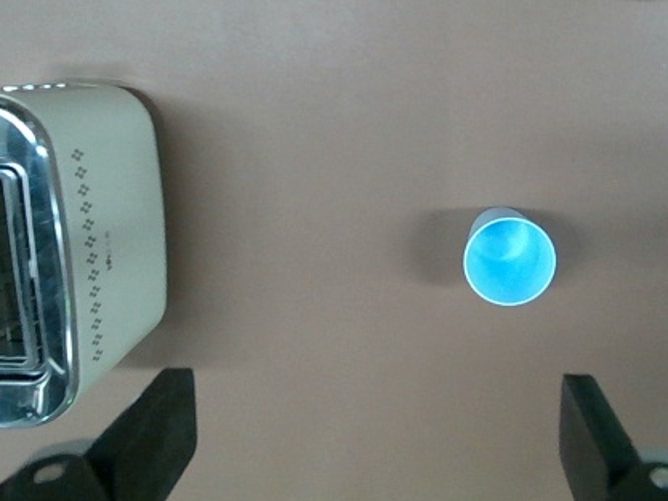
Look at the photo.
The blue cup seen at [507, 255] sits 17.0 inches from the gripper's fingertips.
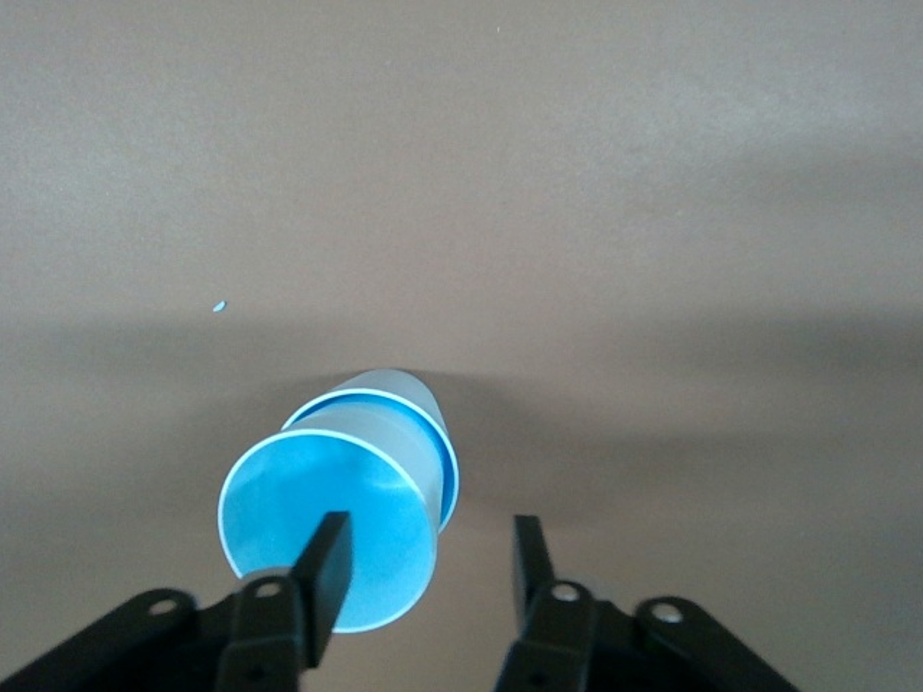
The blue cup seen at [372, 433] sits 1.8 inches from the gripper's fingertips.
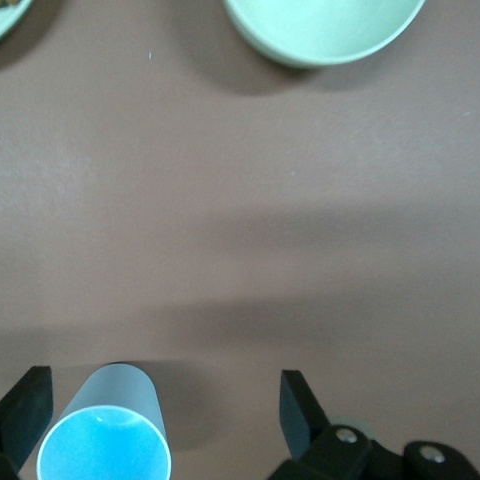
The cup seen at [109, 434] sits 6.3 inches from the gripper's fingertips.
